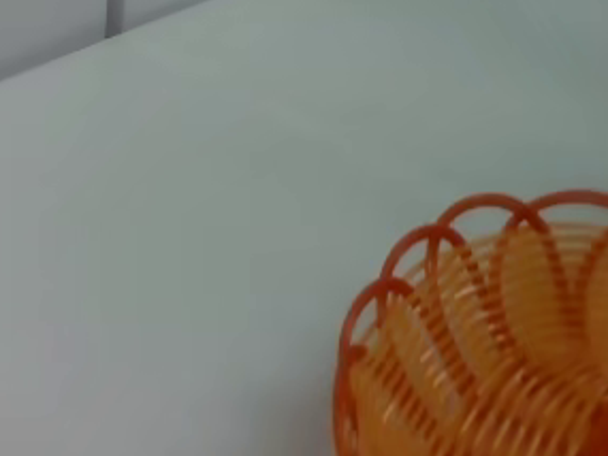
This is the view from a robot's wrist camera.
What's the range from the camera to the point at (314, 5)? 23.9 inches
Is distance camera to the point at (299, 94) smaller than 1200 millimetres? Yep
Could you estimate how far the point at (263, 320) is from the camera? 15.4 inches
